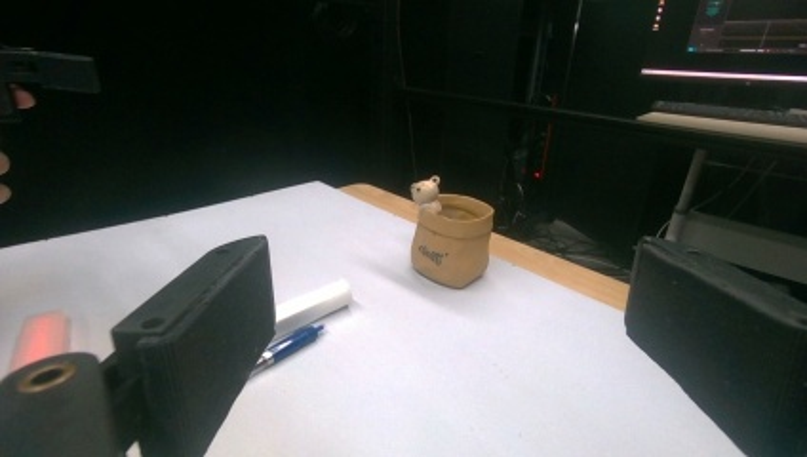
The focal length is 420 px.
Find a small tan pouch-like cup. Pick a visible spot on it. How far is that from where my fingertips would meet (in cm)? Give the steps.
Where the fingertips would meet: pixel (436, 252), depth ≈ 11.2 cm
Small tan pouch-like cup: pixel (452, 233), depth ≈ 40.3 cm
Forward = object depth − fingertip depth = 40.3 − 11.2 = 29.1 cm
Right of the fingertips ≈ 3.8 cm
Down from the fingertips ≈ -0.2 cm
Straight-line distance = √(forward² + right² + down²) = √(29.1² + 3.8² + (-0.2)²) = 29.3 cm
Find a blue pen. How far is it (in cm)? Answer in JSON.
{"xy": [303, 336], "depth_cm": 33.7}
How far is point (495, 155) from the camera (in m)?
1.642
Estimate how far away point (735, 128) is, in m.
1.051
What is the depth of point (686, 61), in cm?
135.7
